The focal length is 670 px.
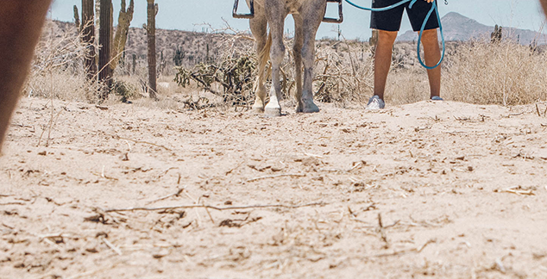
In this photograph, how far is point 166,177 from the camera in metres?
2.68

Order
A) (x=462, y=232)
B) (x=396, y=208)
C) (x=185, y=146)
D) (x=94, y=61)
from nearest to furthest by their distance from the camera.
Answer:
1. (x=462, y=232)
2. (x=396, y=208)
3. (x=185, y=146)
4. (x=94, y=61)

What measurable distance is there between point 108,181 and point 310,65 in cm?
420

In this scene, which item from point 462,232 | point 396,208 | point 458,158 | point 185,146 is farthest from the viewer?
point 185,146

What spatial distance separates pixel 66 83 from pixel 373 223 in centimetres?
1012

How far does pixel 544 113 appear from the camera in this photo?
473cm

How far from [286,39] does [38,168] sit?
5772 millimetres

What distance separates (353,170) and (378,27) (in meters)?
3.96

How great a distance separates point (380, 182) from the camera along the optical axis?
252 centimetres

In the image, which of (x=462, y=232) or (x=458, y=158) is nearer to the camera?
(x=462, y=232)

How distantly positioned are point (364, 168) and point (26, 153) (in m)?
1.45

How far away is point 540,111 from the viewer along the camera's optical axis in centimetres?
527

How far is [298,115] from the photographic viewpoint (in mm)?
6066

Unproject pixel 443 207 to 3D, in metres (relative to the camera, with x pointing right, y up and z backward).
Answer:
(0.51, -0.21, -2.01)

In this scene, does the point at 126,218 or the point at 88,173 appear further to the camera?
the point at 88,173

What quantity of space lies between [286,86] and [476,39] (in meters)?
3.12

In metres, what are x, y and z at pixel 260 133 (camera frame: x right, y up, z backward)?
(-0.08, 0.04, -4.41)

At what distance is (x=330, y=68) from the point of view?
1117 cm

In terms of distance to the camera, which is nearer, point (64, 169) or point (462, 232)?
point (462, 232)

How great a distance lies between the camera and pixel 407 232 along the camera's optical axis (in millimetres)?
1773

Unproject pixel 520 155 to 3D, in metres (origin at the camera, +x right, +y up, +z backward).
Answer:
(1.12, -0.07, -2.96)

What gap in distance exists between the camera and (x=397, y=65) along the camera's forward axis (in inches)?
696

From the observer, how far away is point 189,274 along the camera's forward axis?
157 cm
